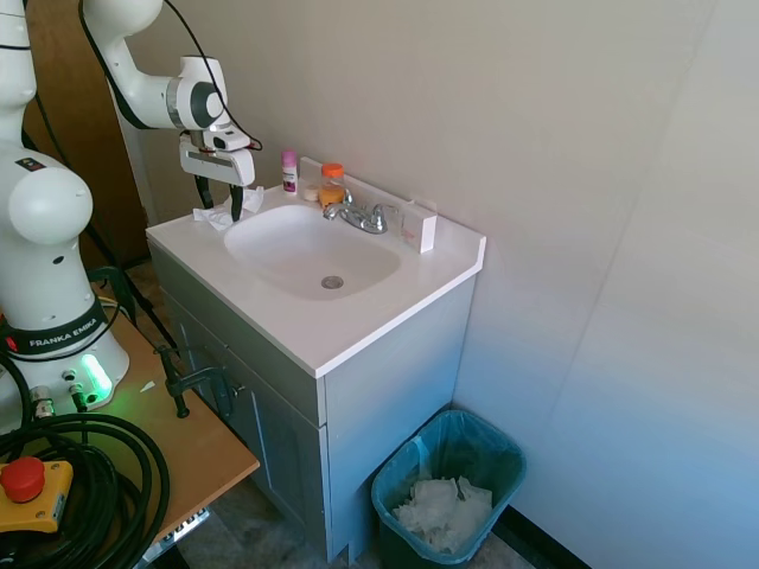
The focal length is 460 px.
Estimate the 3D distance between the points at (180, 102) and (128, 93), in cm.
9.5
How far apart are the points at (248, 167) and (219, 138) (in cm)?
8.2
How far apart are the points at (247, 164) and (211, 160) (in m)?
0.092
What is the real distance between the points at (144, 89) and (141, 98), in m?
0.018
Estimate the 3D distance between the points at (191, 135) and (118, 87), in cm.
17.3
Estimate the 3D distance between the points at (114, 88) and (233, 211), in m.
0.333
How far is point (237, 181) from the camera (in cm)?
101.6
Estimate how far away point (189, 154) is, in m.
1.062
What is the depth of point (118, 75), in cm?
81.5
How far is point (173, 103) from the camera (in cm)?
85.9
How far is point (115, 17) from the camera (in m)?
0.685
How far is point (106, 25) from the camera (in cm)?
70.6
